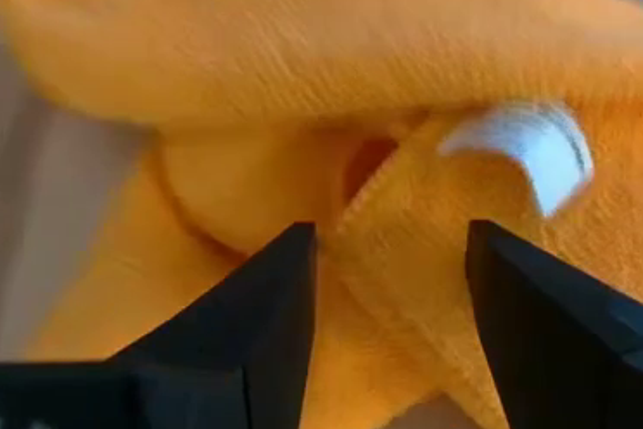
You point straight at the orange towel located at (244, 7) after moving 34 millimeters to the left and 40 millimeters up.
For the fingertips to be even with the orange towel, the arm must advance 43 millimeters.
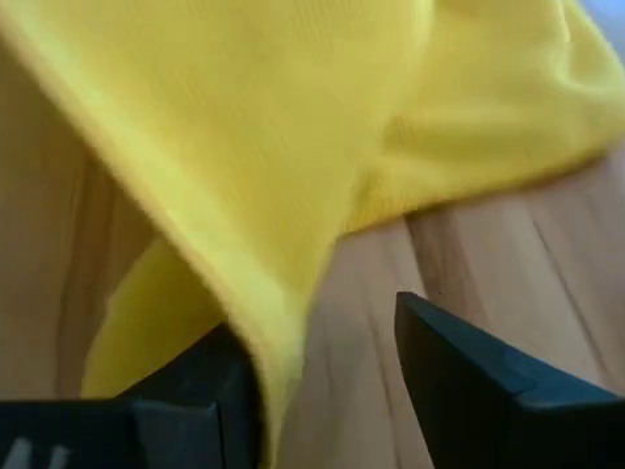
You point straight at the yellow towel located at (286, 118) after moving 14 millimeters to the left and 45 millimeters up.
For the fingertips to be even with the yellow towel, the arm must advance 32 millimeters.
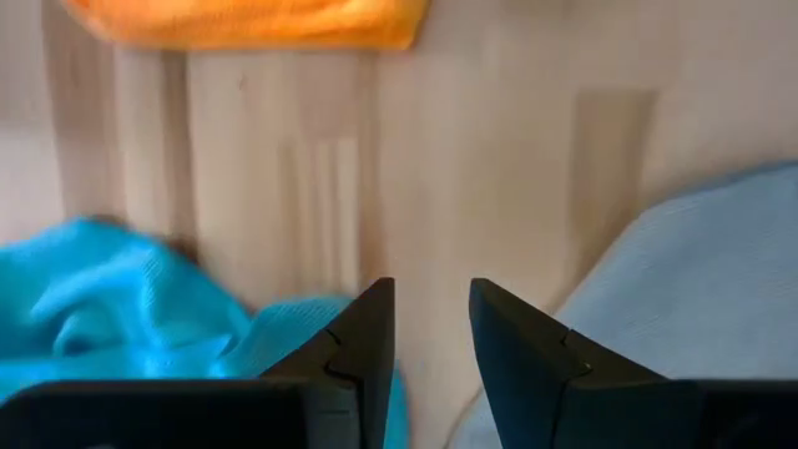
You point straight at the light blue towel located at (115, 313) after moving 170 millimeters to the left and 65 millimeters down.
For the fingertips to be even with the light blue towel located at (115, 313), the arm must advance 96 millimeters.
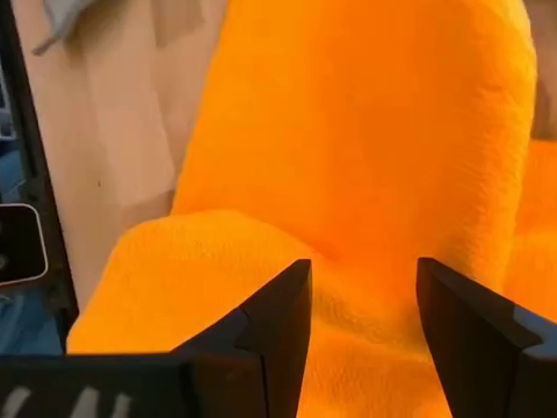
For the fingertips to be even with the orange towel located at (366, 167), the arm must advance 35 millimeters.
